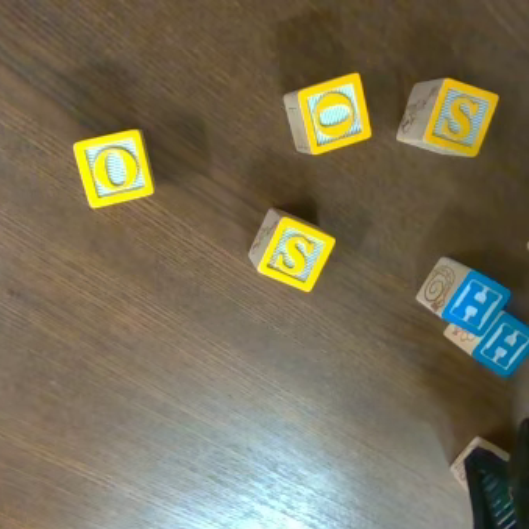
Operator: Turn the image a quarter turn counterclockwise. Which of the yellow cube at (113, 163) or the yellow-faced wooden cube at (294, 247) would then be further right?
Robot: the yellow-faced wooden cube
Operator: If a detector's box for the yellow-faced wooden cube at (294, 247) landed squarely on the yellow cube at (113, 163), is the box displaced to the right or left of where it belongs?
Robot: left
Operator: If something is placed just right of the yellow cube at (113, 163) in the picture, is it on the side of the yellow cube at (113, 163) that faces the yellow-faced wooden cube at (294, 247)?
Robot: yes
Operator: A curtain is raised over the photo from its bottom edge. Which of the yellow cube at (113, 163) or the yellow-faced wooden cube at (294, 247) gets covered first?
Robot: the yellow-faced wooden cube
